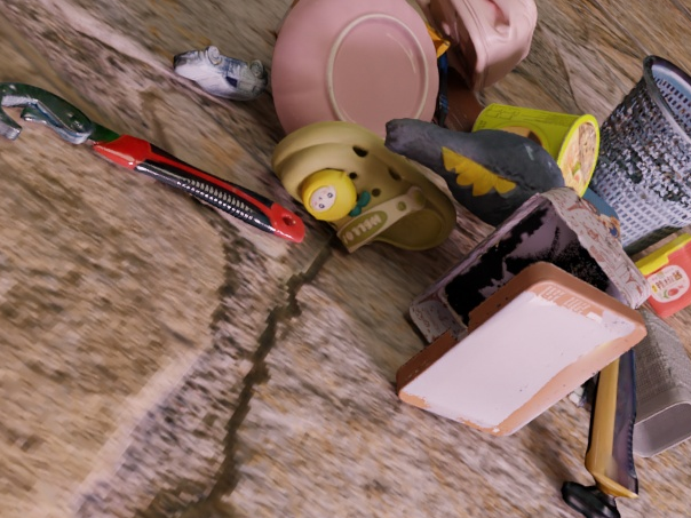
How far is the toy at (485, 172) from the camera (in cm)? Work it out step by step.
Edges: (391, 120), (512, 215)
True size: about 15.0 cm
Size in pixels = sqrt((512 - 391)^2 + (215 - 120)^2) = 154 px
Focal length: about 1050 px
Distance = focal length * true size / size in pixels = 1050 * 15.0 / 154 = 102.3 cm
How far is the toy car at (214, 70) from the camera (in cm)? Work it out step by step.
Edges: (174, 56), (266, 88)
True size: about 8.6 cm
Size in pixels = sqrt((266 - 174)^2 + (88 - 56)^2) = 97 px
Distance = focal length * true size / size in pixels = 1050 * 8.6 / 97 = 93.1 cm
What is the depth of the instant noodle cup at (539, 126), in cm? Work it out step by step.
Edges: (480, 110), (591, 178)
True size: about 14.8 cm
Size in pixels = sqrt((591 - 480)^2 + (178 - 110)^2) = 130 px
Distance = focal length * true size / size in pixels = 1050 * 14.8 / 130 = 119.5 cm
